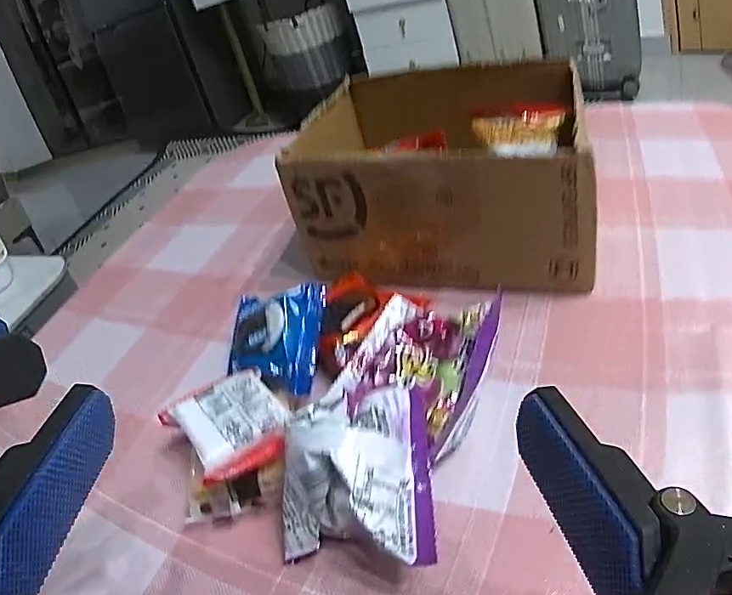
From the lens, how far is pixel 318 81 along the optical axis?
2244 mm

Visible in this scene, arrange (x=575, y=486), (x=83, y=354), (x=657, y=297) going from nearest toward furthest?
(x=575, y=486)
(x=657, y=297)
(x=83, y=354)

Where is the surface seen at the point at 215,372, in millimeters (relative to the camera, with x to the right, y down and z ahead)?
(-116, 60, 392)

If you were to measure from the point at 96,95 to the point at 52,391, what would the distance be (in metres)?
2.812

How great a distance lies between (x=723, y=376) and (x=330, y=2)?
91.81 inches

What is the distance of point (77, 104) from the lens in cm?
267.1

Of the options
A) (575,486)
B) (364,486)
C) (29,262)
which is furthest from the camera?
(29,262)

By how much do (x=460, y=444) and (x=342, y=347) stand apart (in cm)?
10.1

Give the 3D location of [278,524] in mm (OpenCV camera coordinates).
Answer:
(-48, 133, 279)

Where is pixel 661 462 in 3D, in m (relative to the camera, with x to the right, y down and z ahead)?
(0.166, 0.094, 0.246)

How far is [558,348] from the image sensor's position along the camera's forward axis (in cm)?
33.1

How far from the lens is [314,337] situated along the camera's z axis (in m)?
0.342

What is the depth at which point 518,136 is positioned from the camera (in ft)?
1.284

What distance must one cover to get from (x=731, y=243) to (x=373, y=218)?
0.302 metres

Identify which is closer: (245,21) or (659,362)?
(659,362)

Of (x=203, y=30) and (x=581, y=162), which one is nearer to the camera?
(x=581, y=162)

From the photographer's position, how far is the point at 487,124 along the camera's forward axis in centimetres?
40.7

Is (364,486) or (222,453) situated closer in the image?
(364,486)

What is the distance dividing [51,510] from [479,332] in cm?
25.8

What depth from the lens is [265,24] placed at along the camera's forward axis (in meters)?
2.110

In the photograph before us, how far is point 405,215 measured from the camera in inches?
14.27

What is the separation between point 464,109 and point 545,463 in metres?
0.431

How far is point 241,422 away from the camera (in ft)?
0.960
